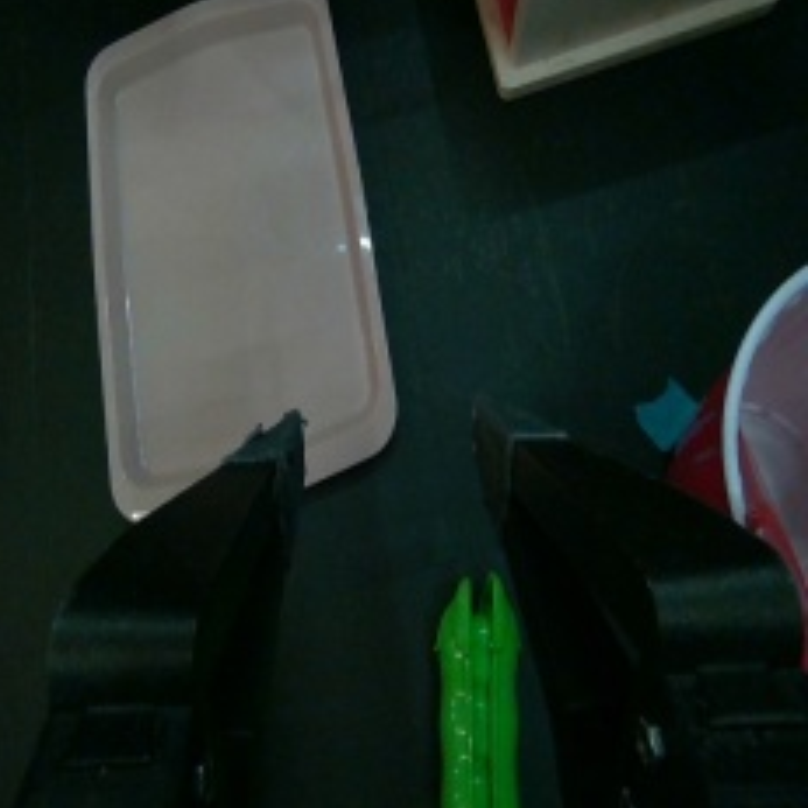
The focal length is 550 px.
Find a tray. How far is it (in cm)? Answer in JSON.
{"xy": [229, 236], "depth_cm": 28.6}
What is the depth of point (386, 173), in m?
0.287
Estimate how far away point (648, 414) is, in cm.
24.5
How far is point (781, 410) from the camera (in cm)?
22.5
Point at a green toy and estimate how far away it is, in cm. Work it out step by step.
Position in the image: (463, 683)
Endpoints: (442, 694), (515, 694)
Size in the image = 515 - 442 = 73 px
True size ≈ 2.8 cm
Depth = focal length · true size / size in the image = 550 · 2.8 / 73 = 21.1 cm
